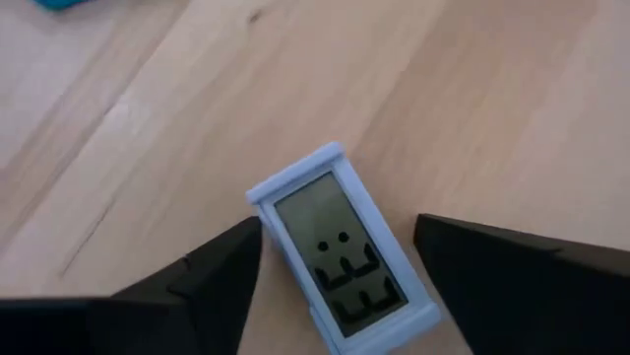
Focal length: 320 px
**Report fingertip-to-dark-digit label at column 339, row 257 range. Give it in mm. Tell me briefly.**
Something like 13mm.

